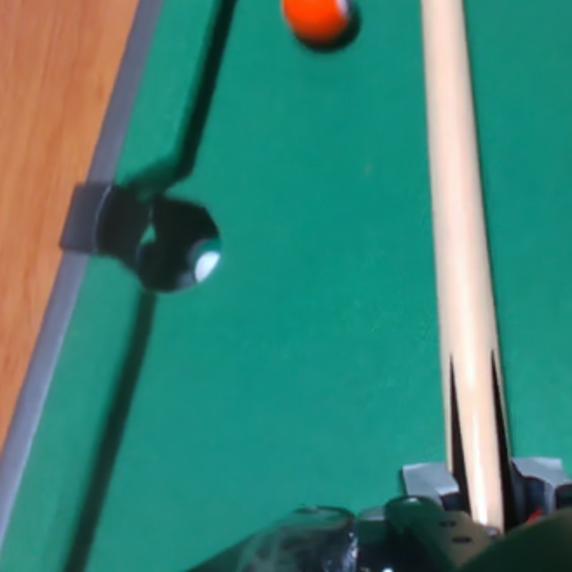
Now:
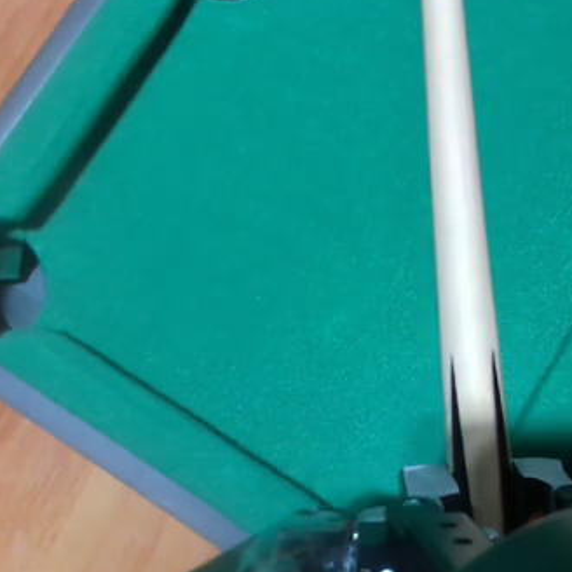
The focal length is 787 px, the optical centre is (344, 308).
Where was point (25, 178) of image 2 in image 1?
[35, 558]
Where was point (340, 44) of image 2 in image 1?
[312, 283]
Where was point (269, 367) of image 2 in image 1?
out of view
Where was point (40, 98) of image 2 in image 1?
[26, 465]
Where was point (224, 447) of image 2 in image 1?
out of view
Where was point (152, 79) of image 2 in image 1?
[135, 393]
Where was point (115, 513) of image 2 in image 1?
out of view
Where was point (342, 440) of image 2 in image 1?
out of view
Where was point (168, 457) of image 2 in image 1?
out of view
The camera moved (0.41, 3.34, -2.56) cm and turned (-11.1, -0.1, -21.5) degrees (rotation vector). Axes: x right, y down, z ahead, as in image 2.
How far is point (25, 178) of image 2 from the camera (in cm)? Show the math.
Match in image 1: (35, 558)
Lens distortion: small
Corrected for the turn = (35, 558) rotated by (11.1, 0.1, 21.5) degrees = (4, 277)
Disparity in y = 277 - 178 = 99 px
Pixels from centre = 277 - 308 = -31 px
Depth = (focal length × move down - pixels from centre × move ahead) / disparity = (787 × 3.34 - (-31) × (-2.56)) / 99 = (2628.58 - 79.36) / 99 = 2549.22 / 99 = 25.7 cm
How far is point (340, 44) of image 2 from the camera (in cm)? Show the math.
Match in image 1: (312, 283)
Lens distortion: small
Corrected for the turn = (312, 283) rotated by (11.1, 0.1, 21.5) degrees = (353, 121)
Disparity in y = 121 - 44 = 77 px
Pixels from centre = 121 - 308 = -187 px
Depth = (focal length × move down - pixels from centre × move ahead) / disparity = (787 × 3.34 - (-187) × (-2.56)) / 77 = (2628.58 - 478.72) / 77 = 2149.86 / 77 = 27.9 cm
